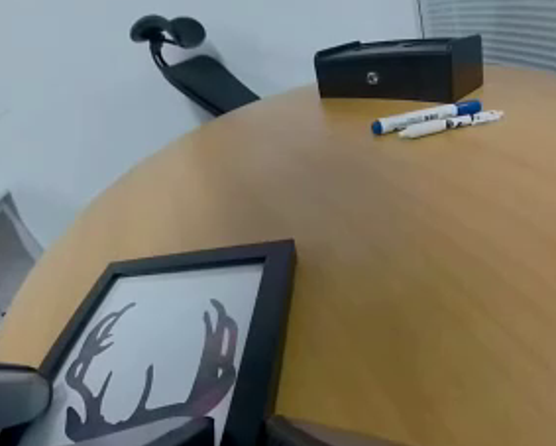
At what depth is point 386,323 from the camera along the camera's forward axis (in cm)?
14.1

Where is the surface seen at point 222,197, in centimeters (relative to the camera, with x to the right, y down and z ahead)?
(-5.7, -2.7, 30.7)

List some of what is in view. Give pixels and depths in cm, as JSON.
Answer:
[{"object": "box", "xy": [401, 67], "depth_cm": 44.0}]

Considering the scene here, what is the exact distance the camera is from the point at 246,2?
3.816 ft

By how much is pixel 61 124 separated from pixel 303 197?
148.7cm

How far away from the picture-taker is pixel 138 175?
492 millimetres

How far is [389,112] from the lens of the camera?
42.6cm

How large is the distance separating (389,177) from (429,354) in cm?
17.5

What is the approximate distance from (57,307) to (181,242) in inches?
5.16

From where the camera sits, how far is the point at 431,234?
0.189 metres

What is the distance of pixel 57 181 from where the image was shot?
1.321 m

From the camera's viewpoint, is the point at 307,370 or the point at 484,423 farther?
the point at 307,370

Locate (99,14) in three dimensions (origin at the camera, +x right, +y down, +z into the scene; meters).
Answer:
(-0.727, -0.933, 1.040)

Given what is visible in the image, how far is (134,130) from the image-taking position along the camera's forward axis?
131.6cm

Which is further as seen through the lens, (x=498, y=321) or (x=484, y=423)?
(x=498, y=321)

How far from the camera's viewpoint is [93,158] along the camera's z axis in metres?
1.321

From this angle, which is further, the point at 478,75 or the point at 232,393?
the point at 478,75

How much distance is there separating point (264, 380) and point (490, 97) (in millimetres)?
534
